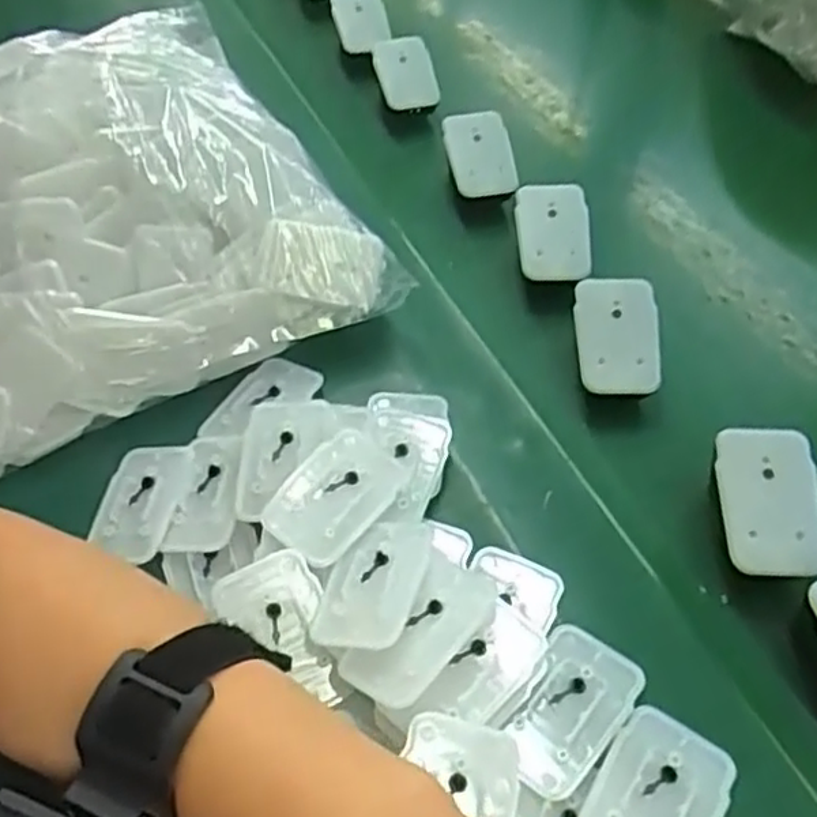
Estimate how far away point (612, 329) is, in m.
0.445
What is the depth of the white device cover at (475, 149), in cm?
55.9
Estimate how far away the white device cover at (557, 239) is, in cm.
50.5
